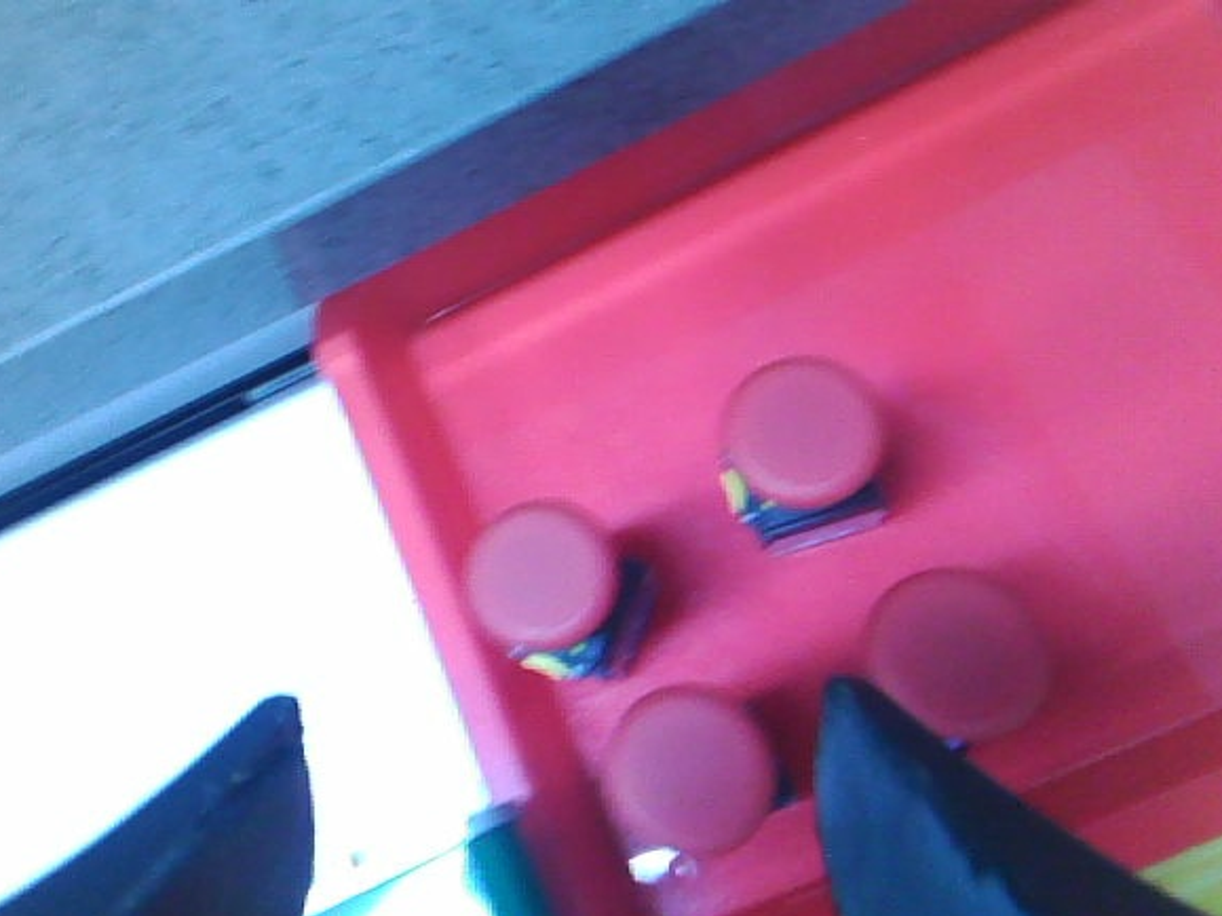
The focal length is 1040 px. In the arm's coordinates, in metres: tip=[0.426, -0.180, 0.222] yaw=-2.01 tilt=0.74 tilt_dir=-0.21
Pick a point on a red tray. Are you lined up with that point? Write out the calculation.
Red tray: pixel (1005, 241)
Where the gripper would land, going straight down: (695, 815)
Offset right in the image ≈ 0.101 m
Offset up in the image ≈ 0.171 m
Image right, in the arm's axes = (cos(yaw), sin(yaw)) = (cos(-2.01), sin(-2.01)) = (-0.425, -0.905)
Image up, in the arm's axes = (-sin(yaw), cos(yaw)) = (0.905, -0.425)
Move = offset right × image right + offset up × image up = 0.101 × (-0.425, -0.905) + 0.171 × (0.905, -0.425) = (0.112, -0.164) m
Goal = tip + move = (0.426, -0.180) + (0.112, -0.164) = (0.538, -0.344) m
Distance to move = √(0.112² + (-0.164)²) = 0.199 m
Lined up (within 0.02 m)? 0.199 ≥ 0.02, so no
